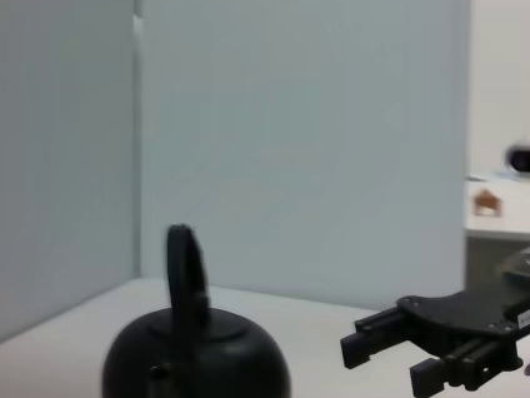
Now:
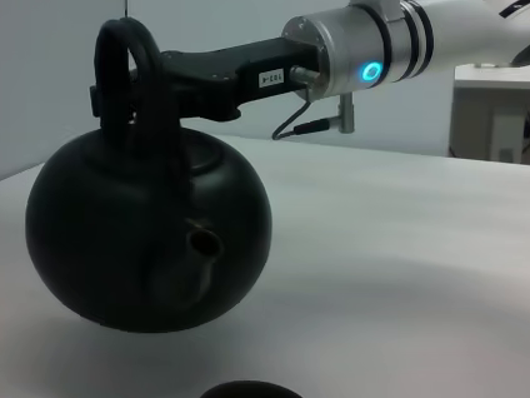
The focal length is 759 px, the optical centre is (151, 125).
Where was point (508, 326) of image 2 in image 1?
out of view
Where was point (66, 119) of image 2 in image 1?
[76, 269]
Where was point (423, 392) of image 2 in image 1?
out of view
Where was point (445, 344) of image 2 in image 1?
out of view
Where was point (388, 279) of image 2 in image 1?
out of view
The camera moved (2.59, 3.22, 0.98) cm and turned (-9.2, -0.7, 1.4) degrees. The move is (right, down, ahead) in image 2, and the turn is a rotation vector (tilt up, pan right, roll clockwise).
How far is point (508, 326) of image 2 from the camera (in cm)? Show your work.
Match in image 1: out of view, so can't triangulate
Depth by eye ~ 46.0 cm
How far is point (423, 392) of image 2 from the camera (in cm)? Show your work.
Match in image 1: out of view, so can't triangulate
Depth by eye ~ 39.2 cm
